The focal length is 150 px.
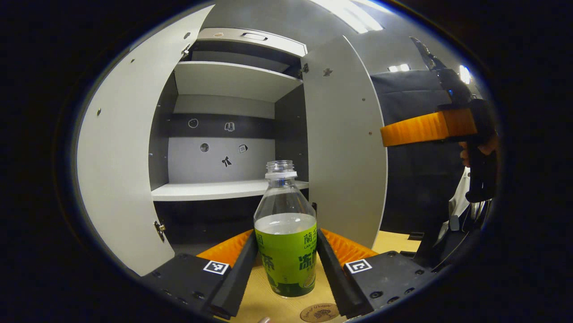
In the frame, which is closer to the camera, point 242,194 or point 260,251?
point 260,251

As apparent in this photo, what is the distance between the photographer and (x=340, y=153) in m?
0.36

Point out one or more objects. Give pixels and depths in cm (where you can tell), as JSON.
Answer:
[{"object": "coaster", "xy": [318, 312]}, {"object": "bottle", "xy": [285, 233], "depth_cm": 10.3}]

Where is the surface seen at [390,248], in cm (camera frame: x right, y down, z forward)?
(42.8, 39.6, 37.0)

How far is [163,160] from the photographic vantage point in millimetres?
376

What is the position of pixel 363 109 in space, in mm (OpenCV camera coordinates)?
(186, -147, 288)

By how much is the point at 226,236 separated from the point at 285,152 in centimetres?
45.7

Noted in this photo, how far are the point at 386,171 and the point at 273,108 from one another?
63.6 cm

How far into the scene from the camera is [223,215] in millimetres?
556

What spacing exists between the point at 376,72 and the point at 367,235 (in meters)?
1.49

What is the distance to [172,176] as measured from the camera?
1.496ft

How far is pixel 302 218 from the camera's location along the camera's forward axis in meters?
0.11

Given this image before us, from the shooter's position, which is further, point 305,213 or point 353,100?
point 353,100

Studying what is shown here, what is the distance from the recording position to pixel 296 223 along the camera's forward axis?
108 mm

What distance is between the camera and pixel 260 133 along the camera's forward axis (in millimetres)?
669

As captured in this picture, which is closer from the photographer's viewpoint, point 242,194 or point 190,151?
point 242,194

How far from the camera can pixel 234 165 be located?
0.61 m

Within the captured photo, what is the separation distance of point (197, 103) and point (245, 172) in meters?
0.43
